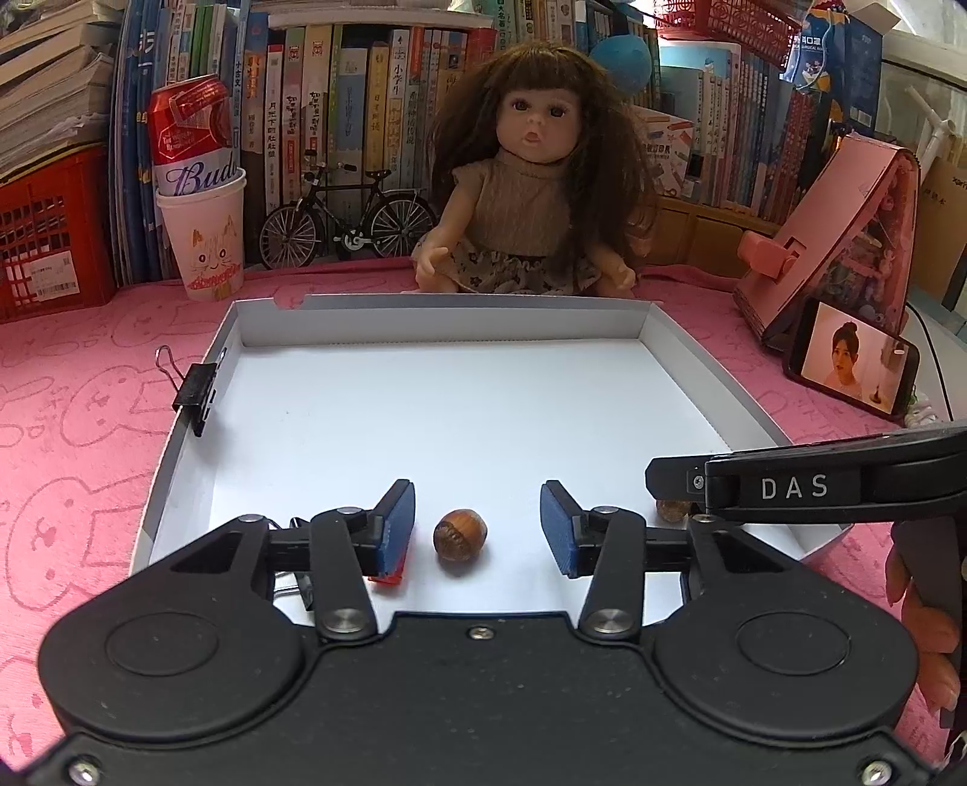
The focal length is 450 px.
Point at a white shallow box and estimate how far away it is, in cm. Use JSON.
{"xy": [701, 369], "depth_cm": 27.9}
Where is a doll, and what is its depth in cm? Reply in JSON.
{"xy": [532, 200], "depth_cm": 34.4}
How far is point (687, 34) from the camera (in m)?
0.42
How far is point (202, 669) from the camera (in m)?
0.04
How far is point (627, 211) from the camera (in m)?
0.36
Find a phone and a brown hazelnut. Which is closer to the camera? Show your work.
Phone: pixel (853, 357), depth ~ 31.8 cm
Brown hazelnut: pixel (460, 532), depth ~ 16.3 cm
Comparison: 16.3 < 31.8
Closer: brown hazelnut
